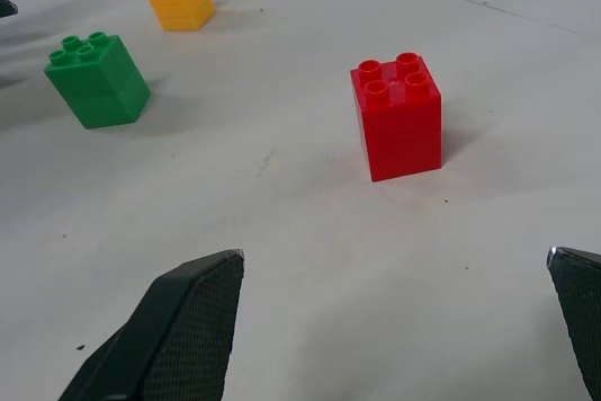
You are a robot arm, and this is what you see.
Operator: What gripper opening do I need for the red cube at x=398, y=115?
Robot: 3.0 cm
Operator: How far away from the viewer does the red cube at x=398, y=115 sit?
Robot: 16.2 cm
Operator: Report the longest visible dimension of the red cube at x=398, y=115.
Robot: 4.5 cm
